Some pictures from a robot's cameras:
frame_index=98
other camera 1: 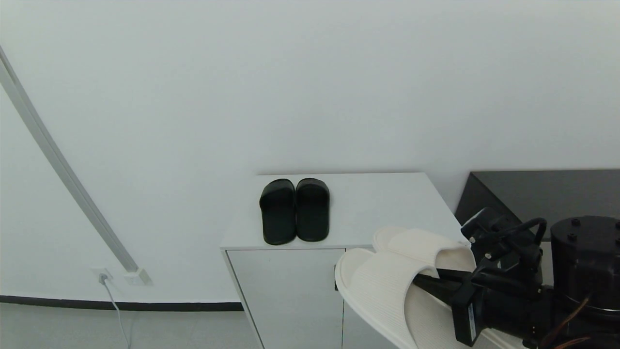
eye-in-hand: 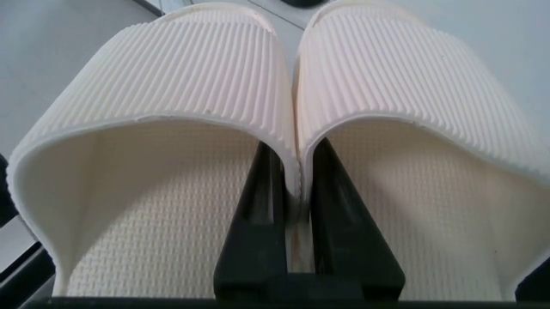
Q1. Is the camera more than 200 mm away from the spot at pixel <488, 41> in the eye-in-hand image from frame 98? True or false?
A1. true

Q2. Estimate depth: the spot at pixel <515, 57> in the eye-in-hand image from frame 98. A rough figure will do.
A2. 279 mm

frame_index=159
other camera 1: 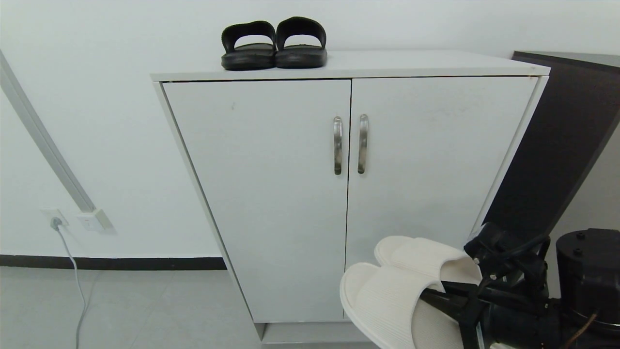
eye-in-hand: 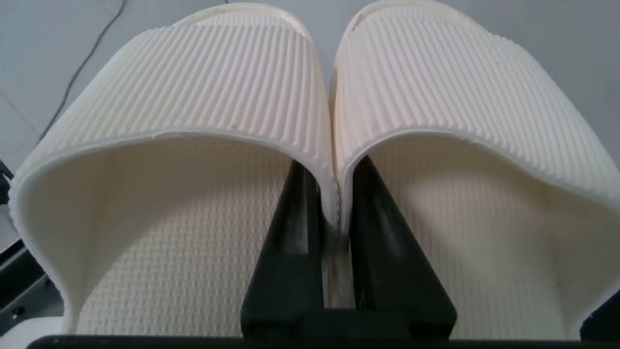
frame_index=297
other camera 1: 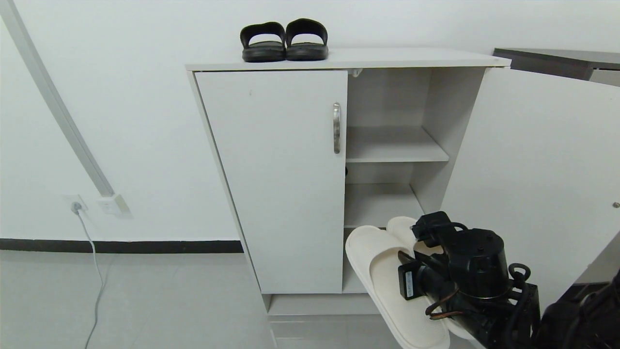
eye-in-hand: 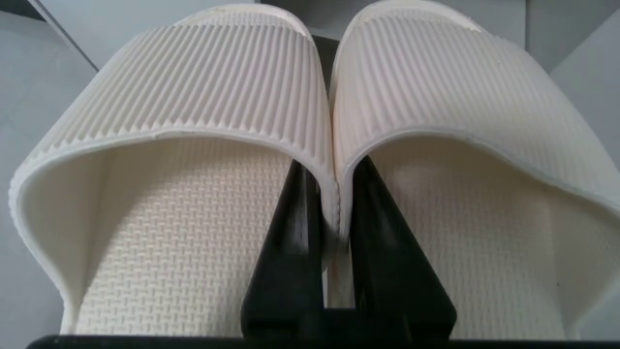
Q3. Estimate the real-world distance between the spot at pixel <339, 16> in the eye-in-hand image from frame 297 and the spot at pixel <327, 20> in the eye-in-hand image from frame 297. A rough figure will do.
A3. 16 mm

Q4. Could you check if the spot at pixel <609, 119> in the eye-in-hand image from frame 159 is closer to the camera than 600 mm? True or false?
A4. true

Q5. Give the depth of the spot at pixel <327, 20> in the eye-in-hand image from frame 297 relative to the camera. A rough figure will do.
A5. 390 mm

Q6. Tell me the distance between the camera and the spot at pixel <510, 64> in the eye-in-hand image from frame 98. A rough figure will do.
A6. 277 mm

